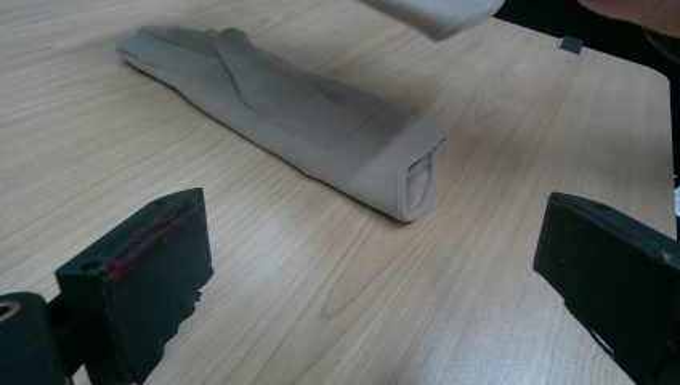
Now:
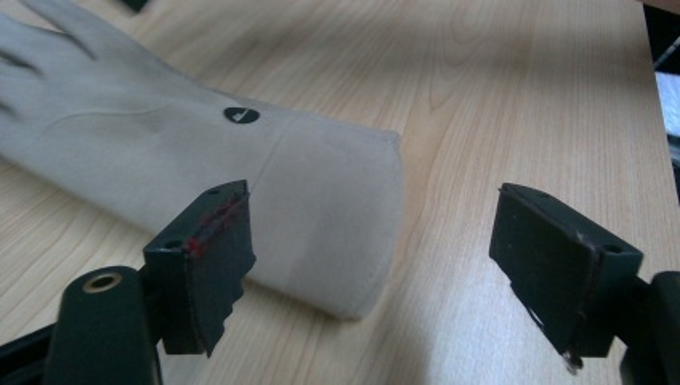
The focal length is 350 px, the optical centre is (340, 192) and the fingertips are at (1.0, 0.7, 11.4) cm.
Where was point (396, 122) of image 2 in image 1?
[448, 121]
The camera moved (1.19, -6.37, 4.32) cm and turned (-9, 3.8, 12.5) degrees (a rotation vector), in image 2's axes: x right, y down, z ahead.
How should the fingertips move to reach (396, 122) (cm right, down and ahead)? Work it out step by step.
Match in image 1: (448, 121)
Lens distortion: small
Without the rotation = (448, 121) rotated by (9, -3.8, -12.5) degrees = (403, 43)
Disparity in y = 43 - 122 = -79 px
Pixels from centre = 43 - 192 = -149 px
Depth = (focal length * move down - pixels from centre * move ahead) / disparity = (350 * (-6.37) - (-149) * 4.32) / (-79) = (-2229.5 - (-643.68)) / (-79) = -1585.82 / (-79) = 20.1 cm
Right of the camera = (x - centre x) * depth / focal length = (396 - 340) * 20.1 / 350 = 3.2 cm
Down from the camera = (y - centre y) * depth / focal length = (122 - 192) * 20.1 / 350 = -4.0 cm
Offset = (right, down, depth) - fingertips = (3.2, -4.0, 20.1) - (1.0, 0.7, 11.4) = (2.2, -4.7, 8.7) cm
If I closed now, would that point be between the fingertips? no
